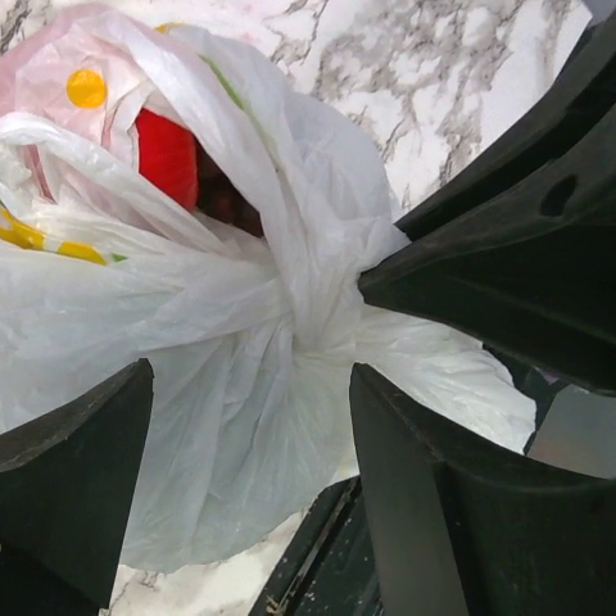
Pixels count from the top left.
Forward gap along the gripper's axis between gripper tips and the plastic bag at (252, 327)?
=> 1.9 cm
